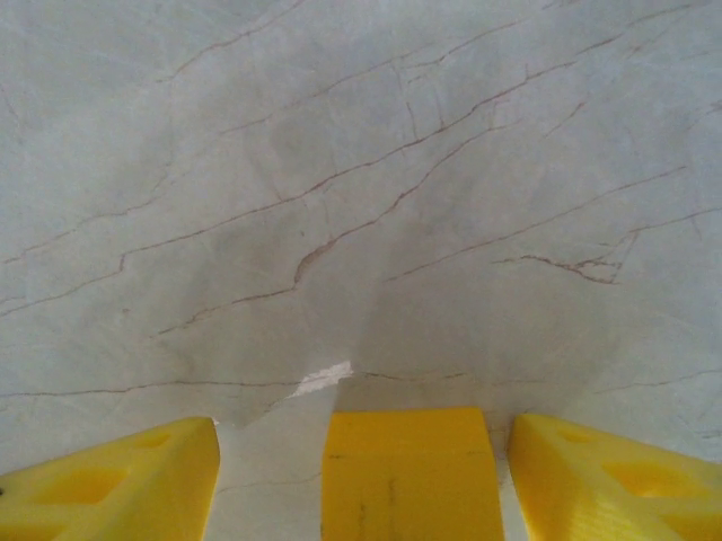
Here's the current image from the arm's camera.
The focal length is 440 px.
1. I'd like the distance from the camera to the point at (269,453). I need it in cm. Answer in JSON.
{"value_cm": 10.0}
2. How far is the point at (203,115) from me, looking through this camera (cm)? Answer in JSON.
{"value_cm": 7.5}
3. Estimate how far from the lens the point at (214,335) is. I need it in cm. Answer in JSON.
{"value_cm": 9.0}
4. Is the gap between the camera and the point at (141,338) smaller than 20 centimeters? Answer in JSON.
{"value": true}
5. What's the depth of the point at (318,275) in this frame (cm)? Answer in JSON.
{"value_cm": 8.4}
